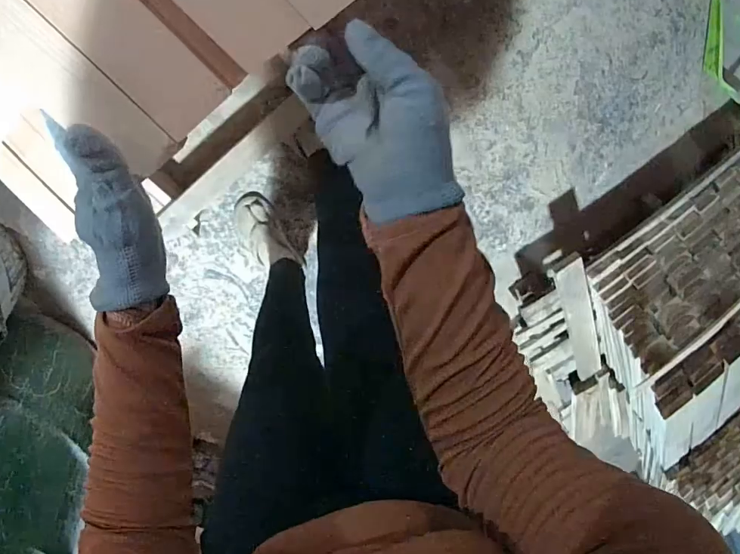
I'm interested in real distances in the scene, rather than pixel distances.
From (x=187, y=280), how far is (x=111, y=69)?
0.916m

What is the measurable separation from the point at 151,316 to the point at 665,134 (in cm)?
139.7

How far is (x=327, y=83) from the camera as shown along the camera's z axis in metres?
0.258

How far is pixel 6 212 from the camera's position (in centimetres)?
84.4

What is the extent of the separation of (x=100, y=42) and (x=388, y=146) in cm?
17.2

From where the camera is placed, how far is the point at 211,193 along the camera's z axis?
2.776 ft

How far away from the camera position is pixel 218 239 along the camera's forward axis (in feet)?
3.324

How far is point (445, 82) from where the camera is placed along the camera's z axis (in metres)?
0.883

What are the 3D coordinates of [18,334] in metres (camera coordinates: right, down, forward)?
(-0.845, 0.153, 0.887)

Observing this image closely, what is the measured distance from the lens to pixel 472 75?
2.932 ft

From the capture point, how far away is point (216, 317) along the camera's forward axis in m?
1.153

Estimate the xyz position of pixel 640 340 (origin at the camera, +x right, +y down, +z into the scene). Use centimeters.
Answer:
(65.1, 15.0, 95.9)

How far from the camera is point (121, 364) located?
25.0 cm

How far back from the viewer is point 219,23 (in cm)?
21.1

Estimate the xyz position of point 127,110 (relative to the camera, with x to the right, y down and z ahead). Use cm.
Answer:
(-13.6, -9.8, 22.8)
